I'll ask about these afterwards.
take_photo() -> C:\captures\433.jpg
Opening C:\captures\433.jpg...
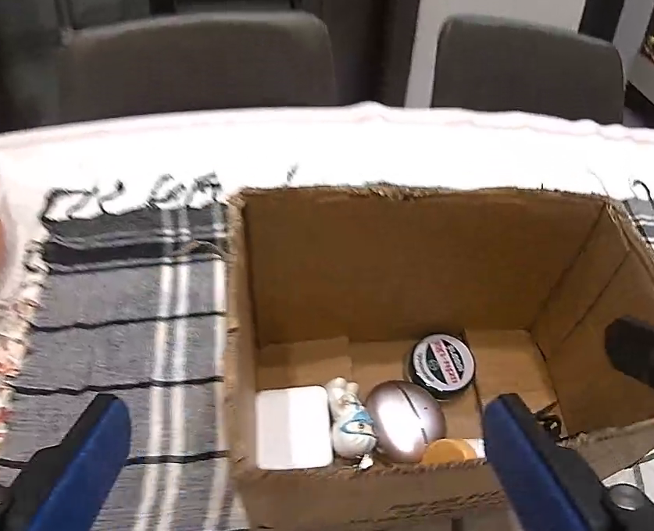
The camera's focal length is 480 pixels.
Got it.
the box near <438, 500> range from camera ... 19.9 cm
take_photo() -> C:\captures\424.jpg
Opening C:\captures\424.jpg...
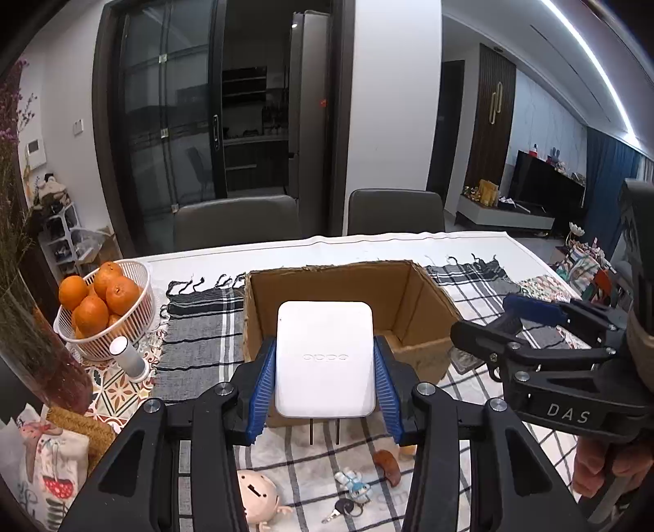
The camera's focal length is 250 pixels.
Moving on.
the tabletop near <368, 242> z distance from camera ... 69.9 cm
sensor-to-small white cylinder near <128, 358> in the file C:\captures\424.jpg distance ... 28.8 cm
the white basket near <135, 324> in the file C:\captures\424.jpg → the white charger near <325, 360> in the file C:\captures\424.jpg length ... 43.2 cm
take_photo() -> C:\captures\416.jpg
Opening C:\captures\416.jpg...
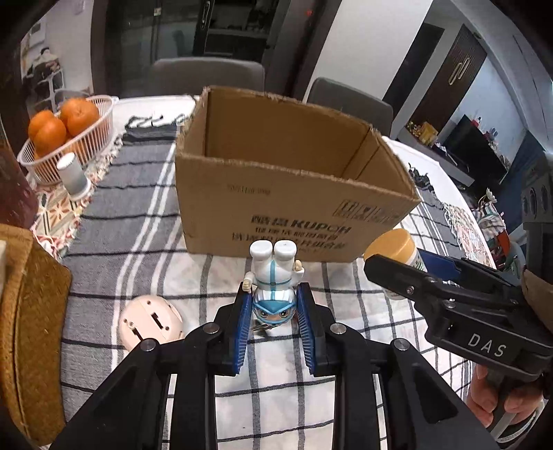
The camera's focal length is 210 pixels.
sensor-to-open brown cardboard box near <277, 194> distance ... 16.4 cm
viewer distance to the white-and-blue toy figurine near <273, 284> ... 10.7 cm
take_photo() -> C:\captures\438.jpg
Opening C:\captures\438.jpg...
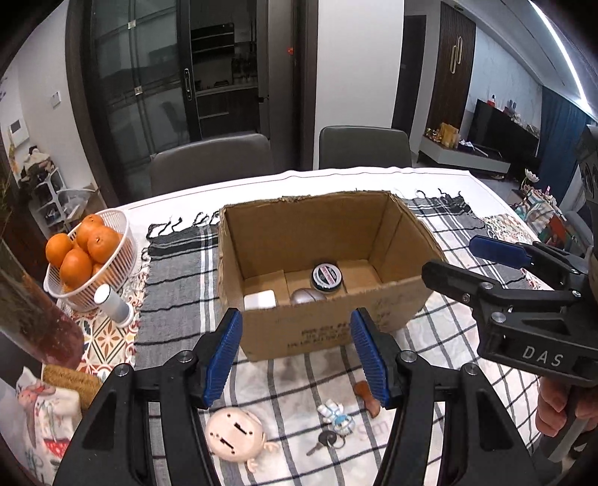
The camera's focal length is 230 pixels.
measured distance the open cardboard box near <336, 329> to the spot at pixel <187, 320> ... 23.0 cm
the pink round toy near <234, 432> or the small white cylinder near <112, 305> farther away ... The small white cylinder
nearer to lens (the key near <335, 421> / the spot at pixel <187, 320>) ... The key near <335, 421>
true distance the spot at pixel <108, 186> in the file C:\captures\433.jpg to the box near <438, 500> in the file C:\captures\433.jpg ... 44.3 cm
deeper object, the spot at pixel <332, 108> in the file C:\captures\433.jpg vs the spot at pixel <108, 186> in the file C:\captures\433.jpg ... The spot at pixel <332, 108> in the file C:\captures\433.jpg
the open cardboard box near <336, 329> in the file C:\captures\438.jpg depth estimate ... 23.7 cm
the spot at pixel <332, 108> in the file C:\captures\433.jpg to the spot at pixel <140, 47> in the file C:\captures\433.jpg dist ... 26.8 cm
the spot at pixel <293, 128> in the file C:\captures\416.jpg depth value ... 26.0 cm
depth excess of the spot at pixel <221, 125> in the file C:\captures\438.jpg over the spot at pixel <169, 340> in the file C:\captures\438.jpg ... 248.2 cm
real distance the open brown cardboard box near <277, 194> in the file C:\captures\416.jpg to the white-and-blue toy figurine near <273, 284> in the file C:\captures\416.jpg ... 8.1 cm
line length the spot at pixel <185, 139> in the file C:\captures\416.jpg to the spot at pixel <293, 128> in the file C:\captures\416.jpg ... 16.5 cm
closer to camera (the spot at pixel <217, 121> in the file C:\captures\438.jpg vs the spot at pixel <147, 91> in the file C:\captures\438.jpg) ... The spot at pixel <147, 91> in the file C:\captures\438.jpg
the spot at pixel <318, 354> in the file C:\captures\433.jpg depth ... 33.9 cm
